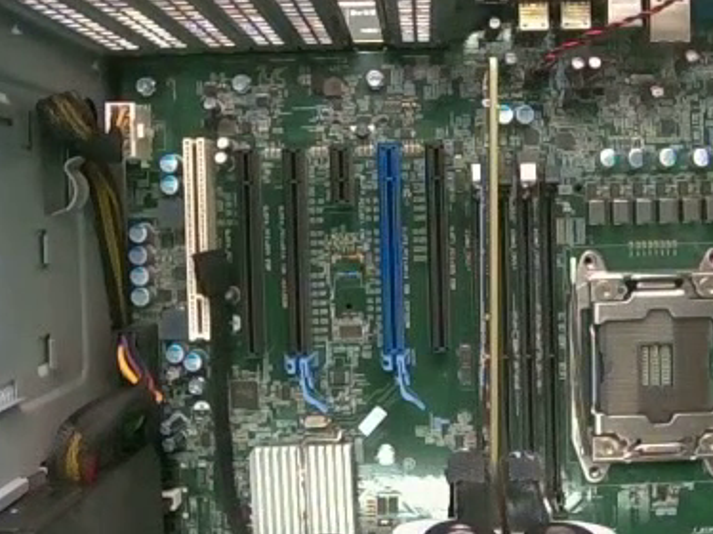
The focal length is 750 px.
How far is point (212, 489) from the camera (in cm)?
33.6
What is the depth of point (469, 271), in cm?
33.7
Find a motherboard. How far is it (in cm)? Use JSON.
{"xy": [679, 390], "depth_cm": 33.8}
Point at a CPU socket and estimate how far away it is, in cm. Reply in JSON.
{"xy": [652, 332], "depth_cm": 33.7}
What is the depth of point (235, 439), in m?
0.336
